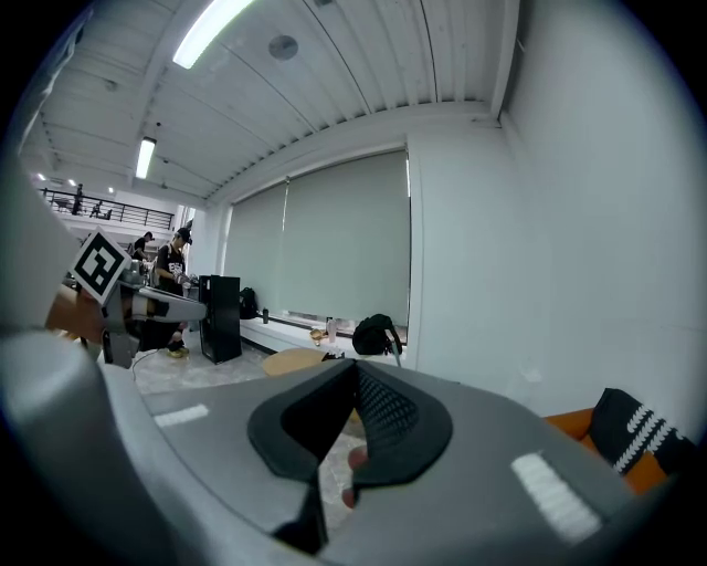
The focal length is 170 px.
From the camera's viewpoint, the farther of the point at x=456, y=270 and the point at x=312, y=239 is the point at x=312, y=239.
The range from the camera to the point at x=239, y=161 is 2.05 metres.
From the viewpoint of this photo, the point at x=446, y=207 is 1.23 metres away.
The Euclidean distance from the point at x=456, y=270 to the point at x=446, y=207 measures 0.53 metres.
